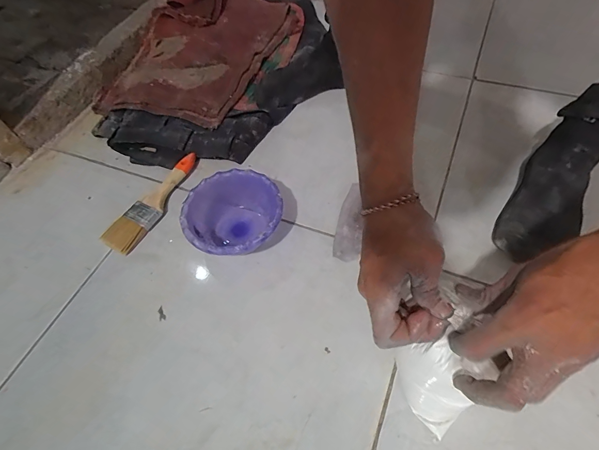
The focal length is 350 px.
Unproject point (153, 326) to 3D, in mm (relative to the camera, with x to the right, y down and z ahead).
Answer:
(-177, 122, 422)

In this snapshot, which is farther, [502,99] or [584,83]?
[584,83]

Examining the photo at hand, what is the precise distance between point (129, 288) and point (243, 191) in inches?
7.80

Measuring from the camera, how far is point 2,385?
39.8 centimetres

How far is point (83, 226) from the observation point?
520 millimetres

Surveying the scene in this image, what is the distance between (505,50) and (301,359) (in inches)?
57.48

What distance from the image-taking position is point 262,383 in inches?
14.91

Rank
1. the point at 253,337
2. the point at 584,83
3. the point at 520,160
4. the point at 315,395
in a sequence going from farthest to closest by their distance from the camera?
1. the point at 584,83
2. the point at 520,160
3. the point at 253,337
4. the point at 315,395

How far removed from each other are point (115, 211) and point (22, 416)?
276 mm

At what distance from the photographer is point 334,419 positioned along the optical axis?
13.86 inches

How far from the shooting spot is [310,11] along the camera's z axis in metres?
0.80

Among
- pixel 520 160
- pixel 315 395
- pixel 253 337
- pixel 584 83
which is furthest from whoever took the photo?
pixel 584 83

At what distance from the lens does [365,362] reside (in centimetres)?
37.6

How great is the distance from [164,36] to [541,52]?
130.2cm

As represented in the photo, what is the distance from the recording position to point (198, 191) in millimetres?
472

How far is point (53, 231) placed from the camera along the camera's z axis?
0.51m

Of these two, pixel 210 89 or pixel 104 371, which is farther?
pixel 210 89

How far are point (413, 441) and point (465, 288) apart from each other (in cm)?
16.9

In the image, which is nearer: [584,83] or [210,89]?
[210,89]

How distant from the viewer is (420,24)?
25.9 centimetres

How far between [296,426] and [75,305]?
0.32m

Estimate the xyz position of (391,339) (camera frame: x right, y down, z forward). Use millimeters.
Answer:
(66, 82, 250)

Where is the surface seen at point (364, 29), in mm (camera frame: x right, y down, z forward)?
(45, -136, 242)
